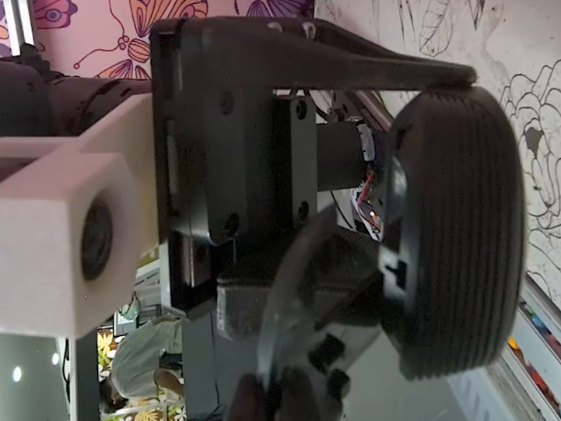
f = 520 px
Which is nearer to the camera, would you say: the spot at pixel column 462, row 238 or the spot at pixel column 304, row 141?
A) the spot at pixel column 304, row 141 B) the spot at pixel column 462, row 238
B
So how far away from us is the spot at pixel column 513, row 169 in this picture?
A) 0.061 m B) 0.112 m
B
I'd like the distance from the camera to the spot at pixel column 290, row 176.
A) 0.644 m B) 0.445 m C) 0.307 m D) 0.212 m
D
